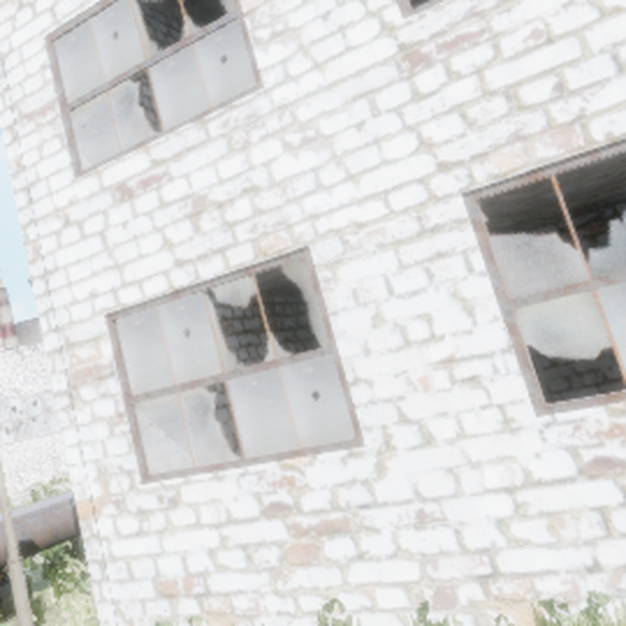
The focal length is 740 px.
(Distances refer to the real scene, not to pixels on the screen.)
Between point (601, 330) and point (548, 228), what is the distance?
218 cm

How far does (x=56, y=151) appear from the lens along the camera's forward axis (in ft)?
30.8

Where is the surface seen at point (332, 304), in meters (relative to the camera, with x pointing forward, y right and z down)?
(8.00, 0.13, -0.11)

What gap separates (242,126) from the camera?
8.33 m

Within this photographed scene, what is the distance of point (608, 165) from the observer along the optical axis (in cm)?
1112

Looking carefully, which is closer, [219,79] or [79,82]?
[79,82]

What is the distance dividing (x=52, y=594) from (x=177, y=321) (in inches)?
194

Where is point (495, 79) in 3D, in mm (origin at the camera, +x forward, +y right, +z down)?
(7337, 1613, -2211)

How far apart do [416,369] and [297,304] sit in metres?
9.26

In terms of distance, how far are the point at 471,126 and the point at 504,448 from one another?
9.83 feet

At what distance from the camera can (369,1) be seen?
25.4 ft

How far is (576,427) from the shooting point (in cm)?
722

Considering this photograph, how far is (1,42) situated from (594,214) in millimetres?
11656

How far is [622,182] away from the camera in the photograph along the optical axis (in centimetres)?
1297

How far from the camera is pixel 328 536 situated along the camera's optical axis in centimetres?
811

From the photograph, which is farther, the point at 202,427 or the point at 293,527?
the point at 202,427

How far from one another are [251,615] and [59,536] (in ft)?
18.8

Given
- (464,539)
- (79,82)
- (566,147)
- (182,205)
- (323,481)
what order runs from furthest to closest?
(79,82) > (182,205) > (323,481) > (464,539) > (566,147)

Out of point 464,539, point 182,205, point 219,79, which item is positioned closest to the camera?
point 464,539

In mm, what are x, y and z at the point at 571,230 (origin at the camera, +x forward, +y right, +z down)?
(16085, 4842, -1721)

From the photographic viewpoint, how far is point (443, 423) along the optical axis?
300 inches

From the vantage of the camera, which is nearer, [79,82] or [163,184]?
[163,184]

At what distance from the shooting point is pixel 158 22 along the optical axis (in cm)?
1447
